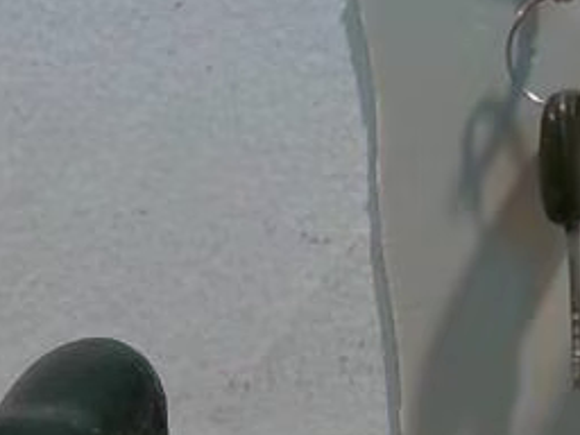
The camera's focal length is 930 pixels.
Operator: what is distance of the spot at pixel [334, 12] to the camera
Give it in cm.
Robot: 25.5 cm.
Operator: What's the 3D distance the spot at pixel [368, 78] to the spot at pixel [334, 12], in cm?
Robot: 1.9 cm.
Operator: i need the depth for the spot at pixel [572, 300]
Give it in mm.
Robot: 267 mm.
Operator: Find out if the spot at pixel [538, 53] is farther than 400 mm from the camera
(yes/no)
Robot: No.
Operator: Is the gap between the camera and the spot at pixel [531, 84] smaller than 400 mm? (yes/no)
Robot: Yes.
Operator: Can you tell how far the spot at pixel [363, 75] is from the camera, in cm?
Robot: 25.8 cm.
